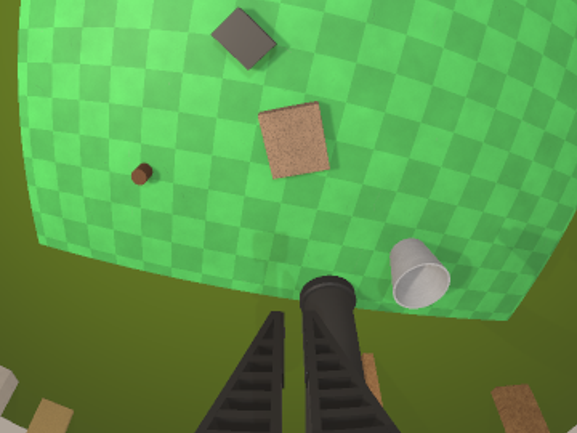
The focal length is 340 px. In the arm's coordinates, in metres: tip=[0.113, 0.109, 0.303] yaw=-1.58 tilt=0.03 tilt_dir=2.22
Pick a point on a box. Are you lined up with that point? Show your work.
Box: pixel (294, 140)
Spot straight below the gripper: (295, 140)
Offset right in the picture ≈ -0.001 m
Offset up in the picture ≈ 0.000 m
Picture right, in the arm's axes = (cos(yaw), sin(yaw)) = (cos(-1.58), sin(-1.58)) = (-0.009, -1.000)
Picture up, in the arm's axes = (-sin(yaw), cos(yaw)) = (1.000, -0.009)
Move = offset right × picture right + offset up × picture up = -0.001 × (-0.009, -1.000) + 0.000 × (1.000, -0.009) = (0.000, 0.001) m
New position = tip + move = (0.113, 0.109) + (0.000, 0.001) = (0.113, 0.110) m
Distance to move = √(0.000² + 0.001²) = 0.001 m
Lined up (within 0.02 m)? 0.001 < 0.02, so yes
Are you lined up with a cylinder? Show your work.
Cylinder: pixel (141, 174)
Spot straight below the gripper: (295, 140)
Offset right in the picture ≈ -0.198 m
Offset up in the picture ≈ -0.036 m
Picture right, in the arm's axes = (cos(yaw), sin(yaw)) = (cos(-1.58), sin(-1.58)) = (-0.009, -1.000)
Picture up, in the arm's axes = (-sin(yaw), cos(yaw)) = (1.000, -0.009)
Move = offset right × picture right + offset up × picture up = -0.198 × (-0.009, -1.000) + (-0.036) × (1.000, -0.009) = (-0.034, 0.198) m
New position = tip + move = (0.113, 0.109) + (-0.034, 0.198) = (0.079, 0.307) m
Distance to move = √((-0.034)² + 0.198²) = 0.201 m
Lined up (within 0.02 m)? 0.201 ≥ 0.02, so no
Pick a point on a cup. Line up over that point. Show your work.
Cup: pixel (419, 279)
Spot straight below the gripper: (295, 140)
Offset right in the picture ≈ 0.185 m
Offset up in the picture ≈ -0.207 m
Picture right, in the arm's axes = (cos(yaw), sin(yaw)) = (cos(-1.58), sin(-1.58)) = (-0.009, -1.000)
Picture up, in the arm's axes = (-sin(yaw), cos(yaw)) = (1.000, -0.009)
Move = offset right × picture right + offset up × picture up = 0.185 × (-0.009, -1.000) + (-0.207) × (1.000, -0.009) = (-0.209, -0.183) m
New position = tip + move = (0.113, 0.109) + (-0.209, -0.183) = (-0.096, -0.074) m
Distance to move = √((-0.209)² + (-0.183)²) = 0.278 m
Lined up already (within 0.02 m)? 0.278 ≥ 0.02, so no
